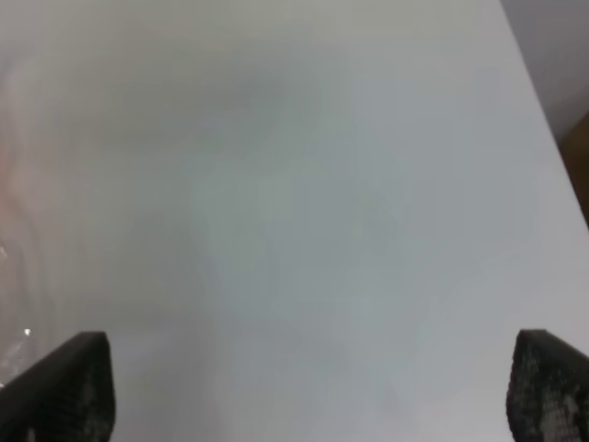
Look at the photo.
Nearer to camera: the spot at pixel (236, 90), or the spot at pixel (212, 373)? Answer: the spot at pixel (212, 373)
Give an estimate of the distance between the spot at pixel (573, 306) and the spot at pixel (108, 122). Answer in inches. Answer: 11.5 inches
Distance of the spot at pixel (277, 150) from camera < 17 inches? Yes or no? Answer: yes
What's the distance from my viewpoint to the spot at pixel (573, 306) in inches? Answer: 12.6 inches
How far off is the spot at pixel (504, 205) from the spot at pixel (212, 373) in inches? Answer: 7.7 inches
